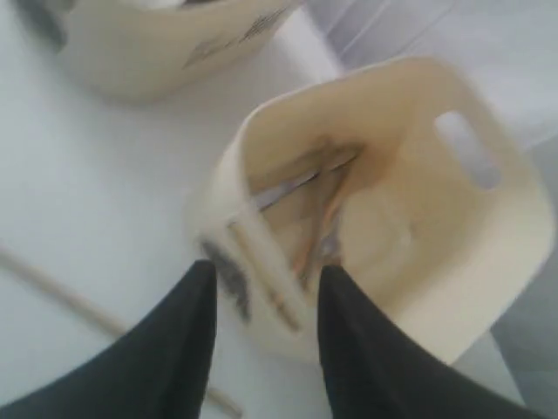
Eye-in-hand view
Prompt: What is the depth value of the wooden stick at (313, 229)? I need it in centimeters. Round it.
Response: 39 centimeters

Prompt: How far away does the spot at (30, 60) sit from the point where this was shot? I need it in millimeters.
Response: 343 millimeters

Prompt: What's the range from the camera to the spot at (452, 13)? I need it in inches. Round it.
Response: 18 inches

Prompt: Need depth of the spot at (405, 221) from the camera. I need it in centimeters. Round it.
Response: 44 centimeters

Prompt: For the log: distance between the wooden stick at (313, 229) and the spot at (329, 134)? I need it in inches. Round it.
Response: 3 inches

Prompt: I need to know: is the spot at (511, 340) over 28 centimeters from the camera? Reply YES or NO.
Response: YES

